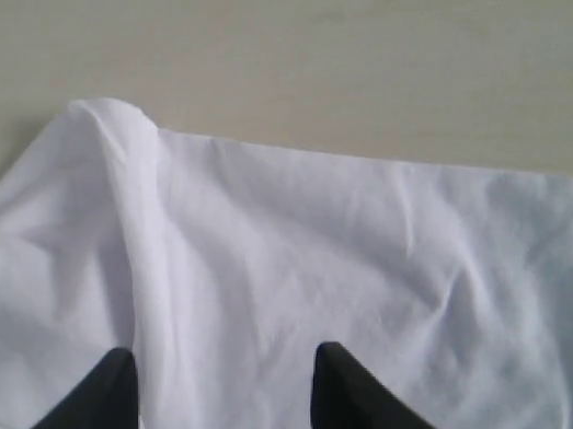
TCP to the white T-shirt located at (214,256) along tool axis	0.092 metres
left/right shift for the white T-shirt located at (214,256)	Left: 0.002 metres
